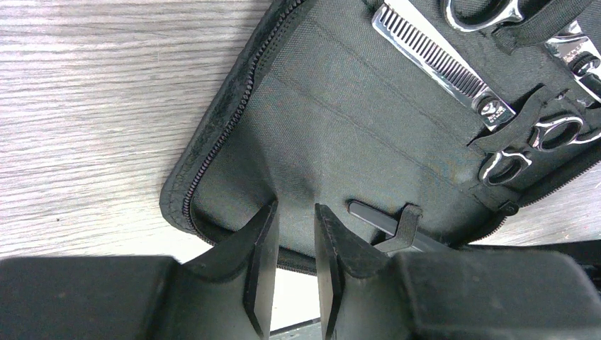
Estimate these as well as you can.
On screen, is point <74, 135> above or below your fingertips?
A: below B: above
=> B
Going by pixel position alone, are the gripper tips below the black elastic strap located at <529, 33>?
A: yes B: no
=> A
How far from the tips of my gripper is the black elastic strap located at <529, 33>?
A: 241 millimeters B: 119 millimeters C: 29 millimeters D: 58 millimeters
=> B
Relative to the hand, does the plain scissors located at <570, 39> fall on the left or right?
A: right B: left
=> A
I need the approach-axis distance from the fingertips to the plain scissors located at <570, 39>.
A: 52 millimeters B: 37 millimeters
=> B
